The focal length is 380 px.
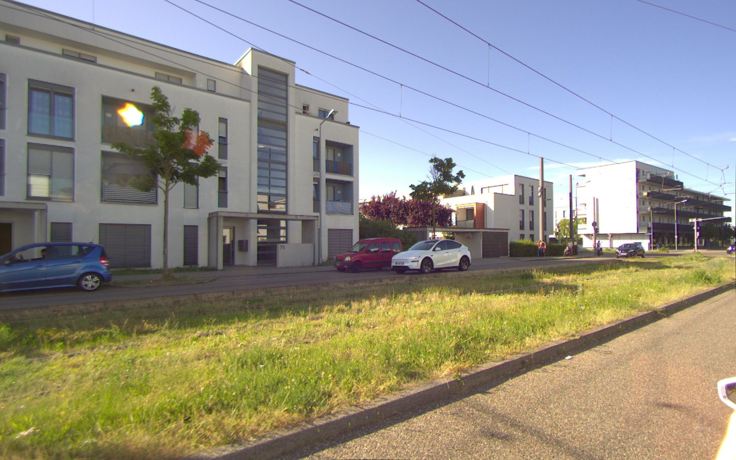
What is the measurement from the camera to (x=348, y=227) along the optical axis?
28.4 meters

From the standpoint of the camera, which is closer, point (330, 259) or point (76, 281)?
point (76, 281)

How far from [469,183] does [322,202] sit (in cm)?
2760

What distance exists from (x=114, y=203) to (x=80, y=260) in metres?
8.15

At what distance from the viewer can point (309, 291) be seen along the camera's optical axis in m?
10.7

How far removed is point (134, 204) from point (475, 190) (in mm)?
38322

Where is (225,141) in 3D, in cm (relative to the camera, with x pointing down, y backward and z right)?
(-526, -2255, -870)

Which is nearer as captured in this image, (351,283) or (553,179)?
(351,283)

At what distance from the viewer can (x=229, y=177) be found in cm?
2277

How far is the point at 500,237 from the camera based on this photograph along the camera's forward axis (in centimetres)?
3613

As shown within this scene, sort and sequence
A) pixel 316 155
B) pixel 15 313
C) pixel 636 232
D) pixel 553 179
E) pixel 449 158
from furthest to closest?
1. pixel 636 232
2. pixel 553 179
3. pixel 316 155
4. pixel 449 158
5. pixel 15 313

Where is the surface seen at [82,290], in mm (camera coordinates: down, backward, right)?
(1773, -12106, -9232)

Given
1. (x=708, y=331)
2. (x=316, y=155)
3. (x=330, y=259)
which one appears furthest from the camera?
(x=316, y=155)

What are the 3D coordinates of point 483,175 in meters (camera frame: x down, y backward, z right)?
(-6.77, -46.68, 14.01)

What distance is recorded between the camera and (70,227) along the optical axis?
1795 cm

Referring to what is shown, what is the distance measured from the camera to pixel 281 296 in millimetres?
9707

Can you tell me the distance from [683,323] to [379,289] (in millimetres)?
6482

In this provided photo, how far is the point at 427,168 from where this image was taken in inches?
954

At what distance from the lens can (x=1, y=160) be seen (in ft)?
54.0

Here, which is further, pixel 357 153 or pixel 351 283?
pixel 357 153

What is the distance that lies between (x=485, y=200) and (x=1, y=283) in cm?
3886

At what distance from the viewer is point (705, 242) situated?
78.7m

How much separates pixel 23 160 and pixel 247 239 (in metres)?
10.9
